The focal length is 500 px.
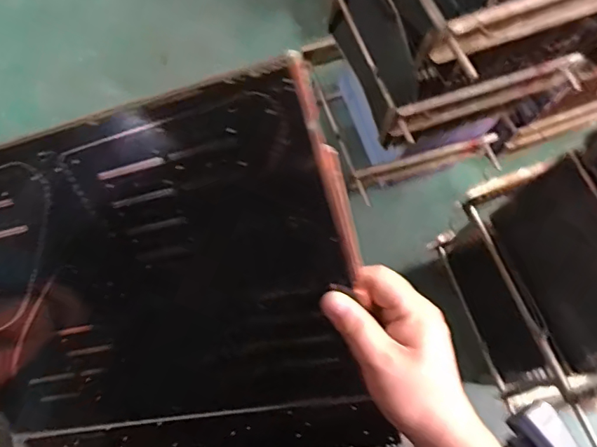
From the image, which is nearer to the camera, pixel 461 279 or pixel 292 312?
pixel 292 312

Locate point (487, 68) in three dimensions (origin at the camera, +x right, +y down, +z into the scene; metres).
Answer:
(0.348, -0.287, 0.949)

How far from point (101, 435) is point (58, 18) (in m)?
1.644

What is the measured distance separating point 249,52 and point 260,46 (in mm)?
51

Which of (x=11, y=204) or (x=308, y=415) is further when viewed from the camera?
(x=308, y=415)

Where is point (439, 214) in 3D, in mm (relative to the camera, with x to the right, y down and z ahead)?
(402, -27, 1469)

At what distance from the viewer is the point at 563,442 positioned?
349mm

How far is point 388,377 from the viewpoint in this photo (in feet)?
1.126

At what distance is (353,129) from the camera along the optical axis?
5.392 ft

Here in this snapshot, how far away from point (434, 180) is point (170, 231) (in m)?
1.243

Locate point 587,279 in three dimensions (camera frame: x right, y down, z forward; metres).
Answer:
(0.577, 0.113, 1.044)

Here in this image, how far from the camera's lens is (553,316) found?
110.4cm

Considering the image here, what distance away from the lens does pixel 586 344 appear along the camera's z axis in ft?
3.463

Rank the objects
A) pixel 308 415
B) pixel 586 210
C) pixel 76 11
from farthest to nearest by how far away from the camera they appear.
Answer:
pixel 76 11 > pixel 586 210 > pixel 308 415

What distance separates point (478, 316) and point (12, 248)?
127.2 centimetres

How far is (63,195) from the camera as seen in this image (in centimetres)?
35.4

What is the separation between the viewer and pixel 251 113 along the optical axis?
1.038ft

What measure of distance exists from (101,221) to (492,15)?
66.0cm

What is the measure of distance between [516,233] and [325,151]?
93.4 cm

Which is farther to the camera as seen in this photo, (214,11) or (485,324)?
(214,11)

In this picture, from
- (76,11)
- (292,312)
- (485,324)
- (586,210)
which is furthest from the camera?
(76,11)

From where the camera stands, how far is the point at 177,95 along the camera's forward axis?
31.7 centimetres

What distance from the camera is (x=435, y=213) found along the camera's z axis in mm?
1473
